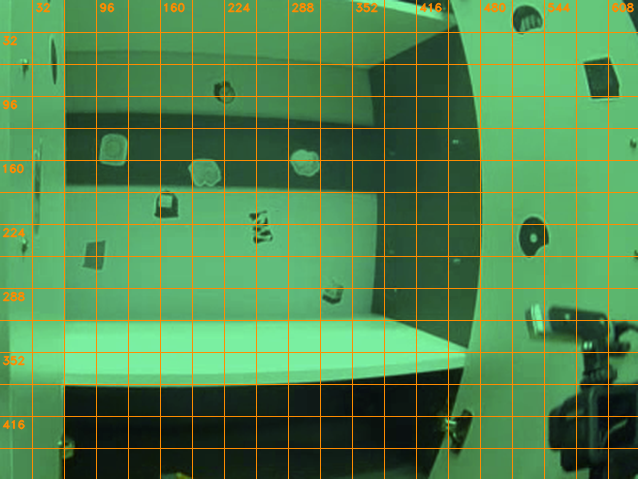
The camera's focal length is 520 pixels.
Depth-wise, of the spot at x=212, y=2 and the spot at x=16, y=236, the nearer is the spot at x=16, y=236.
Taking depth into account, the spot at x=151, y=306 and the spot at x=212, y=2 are 511 mm apart.
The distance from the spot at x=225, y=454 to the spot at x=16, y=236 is 576 mm.
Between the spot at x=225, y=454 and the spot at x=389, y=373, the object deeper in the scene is the spot at x=225, y=454.
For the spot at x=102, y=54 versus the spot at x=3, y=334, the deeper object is the spot at x=102, y=54.
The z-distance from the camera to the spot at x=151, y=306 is 752 mm.
